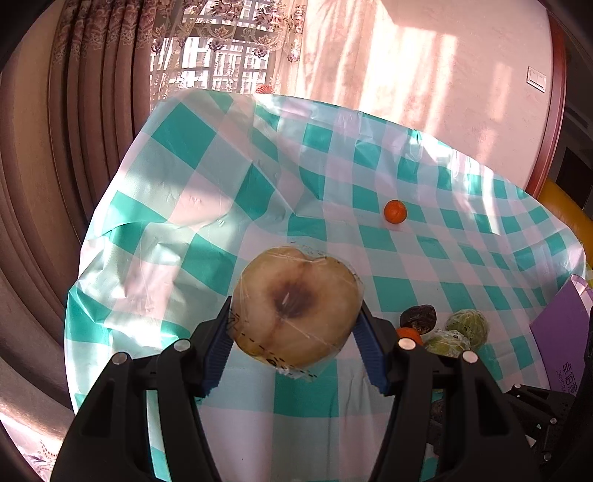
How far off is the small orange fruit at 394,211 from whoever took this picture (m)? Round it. 0.37
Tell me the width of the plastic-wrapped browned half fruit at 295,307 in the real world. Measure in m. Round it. 0.06
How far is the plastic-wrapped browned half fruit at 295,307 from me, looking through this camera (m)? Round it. 0.10
